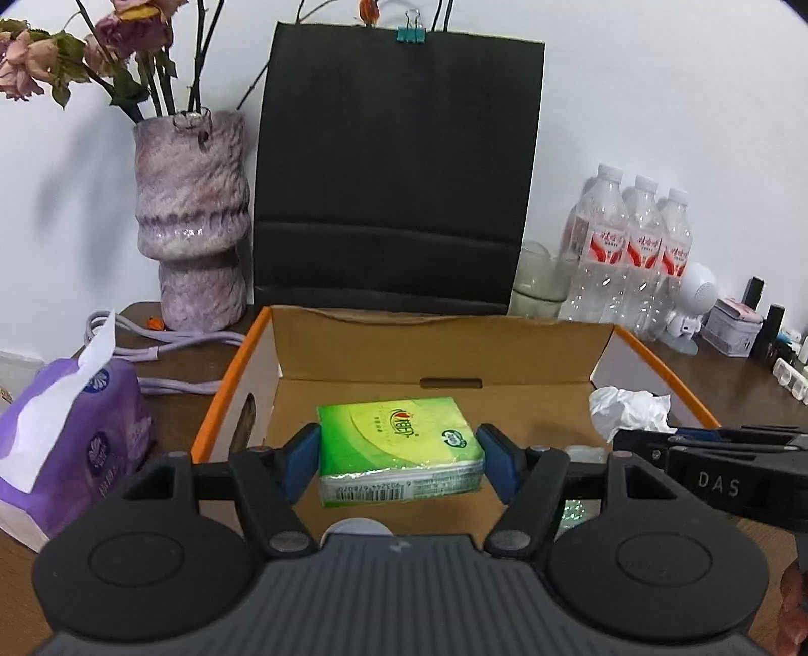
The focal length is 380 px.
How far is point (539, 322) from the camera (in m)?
0.317
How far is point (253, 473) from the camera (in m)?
0.085
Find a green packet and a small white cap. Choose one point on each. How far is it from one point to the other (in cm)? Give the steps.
Green packet: at (405, 449), depth ~ 13.4 cm
Small white cap: at (607, 171), depth ~ 37.3 cm
Offset in the image plane ~ 34.5 cm
Depth offset = 37.3 - 13.4 = 23.9 cm
Total distance = sqrt(offset in the image plane**2 + depth offset**2) = sqrt(34.5**2 + 23.9**2) = 42.0 cm
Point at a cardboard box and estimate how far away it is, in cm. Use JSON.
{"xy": [525, 377], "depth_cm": 34.4}
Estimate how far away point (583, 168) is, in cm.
40.3
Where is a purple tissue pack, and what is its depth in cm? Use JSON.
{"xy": [105, 436], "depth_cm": 17.1}
